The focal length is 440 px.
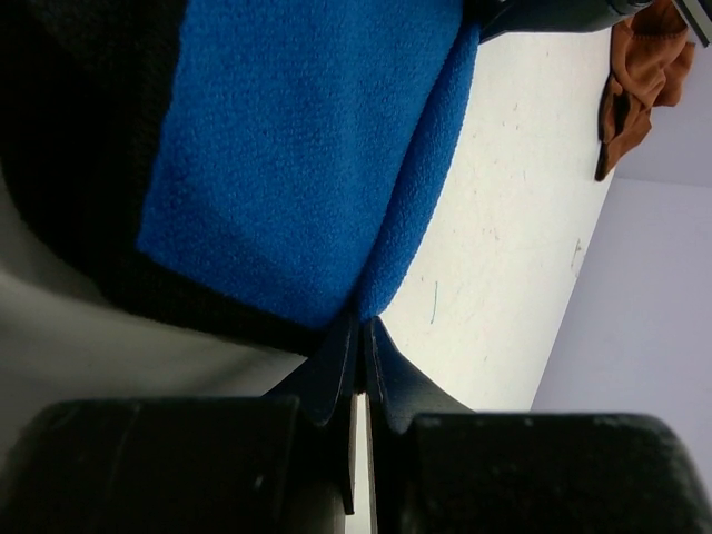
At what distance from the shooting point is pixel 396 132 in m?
0.142

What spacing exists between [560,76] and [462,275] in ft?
0.639

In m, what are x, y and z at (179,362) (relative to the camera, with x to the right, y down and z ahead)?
(-0.047, 0.022, 0.110)

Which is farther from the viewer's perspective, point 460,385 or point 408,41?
point 460,385

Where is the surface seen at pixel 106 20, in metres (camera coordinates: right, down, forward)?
(-0.043, -0.042, 0.071)

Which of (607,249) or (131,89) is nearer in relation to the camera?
(131,89)

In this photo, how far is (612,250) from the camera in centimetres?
74.3

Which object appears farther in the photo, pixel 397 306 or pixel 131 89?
pixel 397 306

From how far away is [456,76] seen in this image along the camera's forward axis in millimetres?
157

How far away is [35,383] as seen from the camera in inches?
3.28

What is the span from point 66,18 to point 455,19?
0.408ft

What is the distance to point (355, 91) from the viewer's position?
121 mm

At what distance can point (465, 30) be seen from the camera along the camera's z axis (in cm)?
15.7

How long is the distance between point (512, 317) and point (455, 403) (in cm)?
33.0

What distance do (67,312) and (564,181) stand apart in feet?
1.476

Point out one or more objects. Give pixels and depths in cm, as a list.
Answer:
- blue towel (302, 146): 11.2 cm

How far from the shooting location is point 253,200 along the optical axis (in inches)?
4.11

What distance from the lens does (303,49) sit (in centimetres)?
10.3
